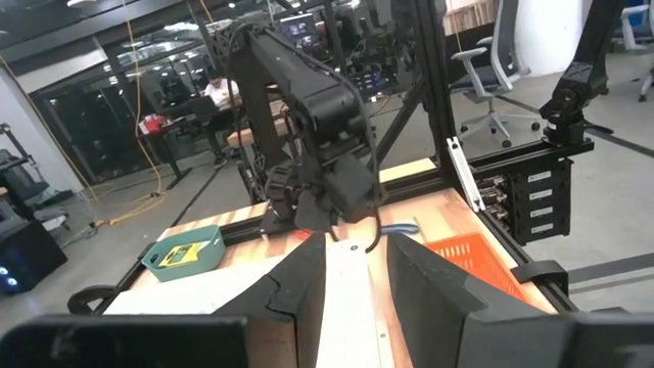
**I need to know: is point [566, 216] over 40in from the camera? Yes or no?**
no

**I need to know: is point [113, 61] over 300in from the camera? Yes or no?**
no

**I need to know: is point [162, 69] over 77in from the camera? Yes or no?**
yes

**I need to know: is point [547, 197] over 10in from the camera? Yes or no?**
yes

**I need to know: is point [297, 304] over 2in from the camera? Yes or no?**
yes

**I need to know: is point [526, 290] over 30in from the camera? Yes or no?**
no

